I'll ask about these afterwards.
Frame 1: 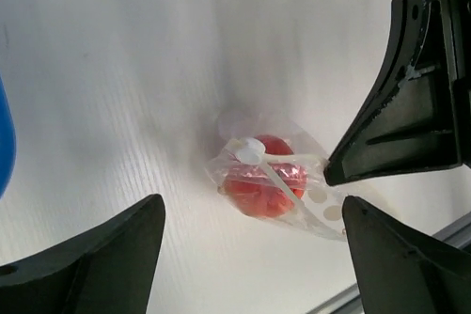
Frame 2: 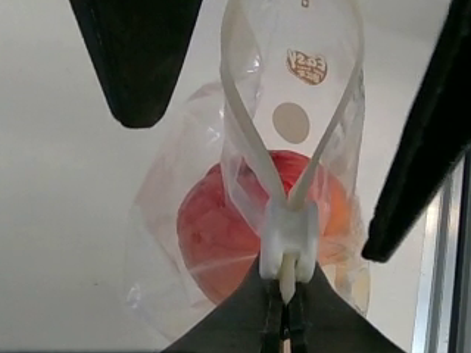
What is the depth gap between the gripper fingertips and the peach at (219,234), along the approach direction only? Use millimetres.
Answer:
29 mm.
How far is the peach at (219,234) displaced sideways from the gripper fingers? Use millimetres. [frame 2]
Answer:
Left by 24 mm.
